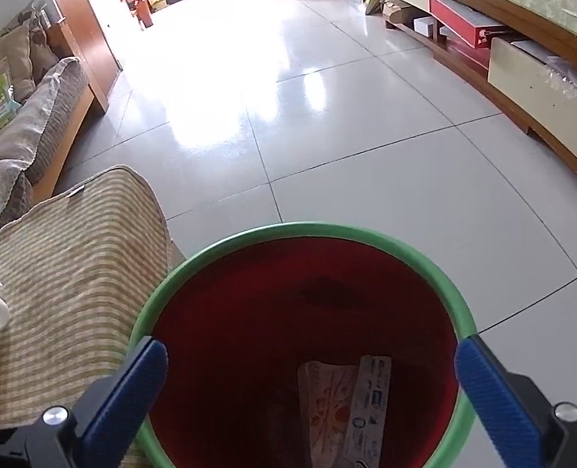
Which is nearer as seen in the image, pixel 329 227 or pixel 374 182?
pixel 329 227

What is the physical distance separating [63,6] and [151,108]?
87.5 cm

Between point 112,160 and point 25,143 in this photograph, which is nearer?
point 25,143

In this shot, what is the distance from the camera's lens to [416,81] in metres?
1.166

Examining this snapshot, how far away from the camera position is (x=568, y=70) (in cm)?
61.9

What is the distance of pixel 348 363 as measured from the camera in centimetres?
41.0

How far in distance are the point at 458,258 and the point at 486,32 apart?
0.709 m

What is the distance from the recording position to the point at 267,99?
4.239ft

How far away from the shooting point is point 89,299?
0.266m

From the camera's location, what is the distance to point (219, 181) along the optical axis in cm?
104.1

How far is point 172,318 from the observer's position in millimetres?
272

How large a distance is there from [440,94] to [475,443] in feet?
3.515

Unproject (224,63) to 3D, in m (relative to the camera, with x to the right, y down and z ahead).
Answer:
(-0.337, -0.867, 1.655)

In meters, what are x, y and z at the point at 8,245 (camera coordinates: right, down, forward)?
(-0.367, 0.014, 0.361)

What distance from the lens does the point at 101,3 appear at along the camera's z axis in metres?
1.898

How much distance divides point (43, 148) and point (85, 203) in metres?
0.917

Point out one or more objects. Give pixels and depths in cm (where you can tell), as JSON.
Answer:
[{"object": "bin", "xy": [302, 234], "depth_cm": 30.0}, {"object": "striped cushion", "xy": [82, 246], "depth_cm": 31.1}, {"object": "dropped boxes", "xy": [342, 419]}]

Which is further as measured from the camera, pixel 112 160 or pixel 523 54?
pixel 112 160
